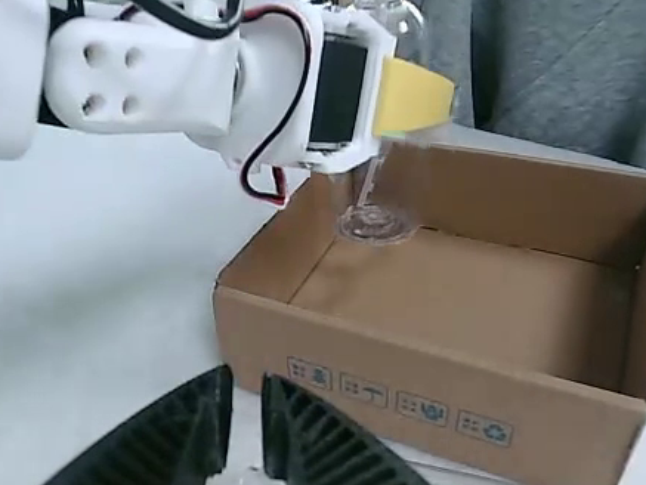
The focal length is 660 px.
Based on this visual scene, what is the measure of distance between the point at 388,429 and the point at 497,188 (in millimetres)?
180

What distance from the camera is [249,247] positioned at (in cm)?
33.5

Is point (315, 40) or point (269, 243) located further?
point (269, 243)

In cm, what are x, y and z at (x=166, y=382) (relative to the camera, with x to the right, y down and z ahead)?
(-7.9, 7.1, 33.0)

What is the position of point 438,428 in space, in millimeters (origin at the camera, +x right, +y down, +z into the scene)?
(51, 81, 292)

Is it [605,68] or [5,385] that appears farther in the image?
[605,68]

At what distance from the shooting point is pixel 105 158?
21.49 inches

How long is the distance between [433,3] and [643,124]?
0.606 ft

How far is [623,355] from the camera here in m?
0.35

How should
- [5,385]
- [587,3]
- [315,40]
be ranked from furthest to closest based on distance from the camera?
[587,3] → [5,385] → [315,40]

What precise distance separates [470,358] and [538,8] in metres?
0.34

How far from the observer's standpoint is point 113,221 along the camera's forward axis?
1.508 ft

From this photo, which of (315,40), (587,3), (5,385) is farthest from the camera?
(587,3)

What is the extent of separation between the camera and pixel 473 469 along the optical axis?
29.7cm

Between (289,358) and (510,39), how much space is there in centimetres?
35.2

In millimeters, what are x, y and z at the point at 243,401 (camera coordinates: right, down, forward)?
(-40, 80, 328)

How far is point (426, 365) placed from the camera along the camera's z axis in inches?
10.73

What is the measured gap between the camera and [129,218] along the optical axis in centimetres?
46.4

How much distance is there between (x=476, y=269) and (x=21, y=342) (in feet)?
0.89

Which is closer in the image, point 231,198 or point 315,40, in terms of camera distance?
point 315,40

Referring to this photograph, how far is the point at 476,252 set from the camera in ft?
1.42

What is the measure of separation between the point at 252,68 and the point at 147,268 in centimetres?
19.9

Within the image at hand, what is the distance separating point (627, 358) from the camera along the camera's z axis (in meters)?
0.34
